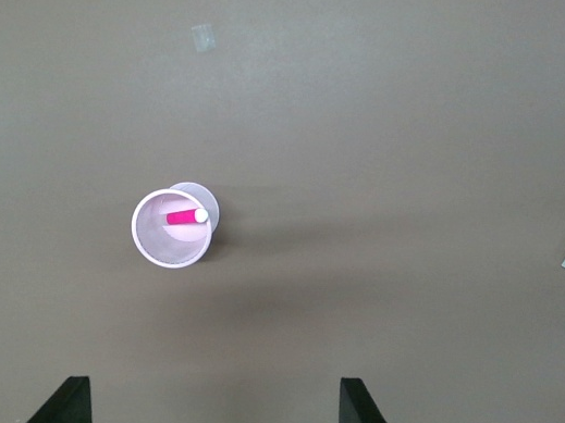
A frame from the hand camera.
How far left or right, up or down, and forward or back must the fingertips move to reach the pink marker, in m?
left: 0.048 metres, then up: 0.047 metres, then forward: 0.318 metres
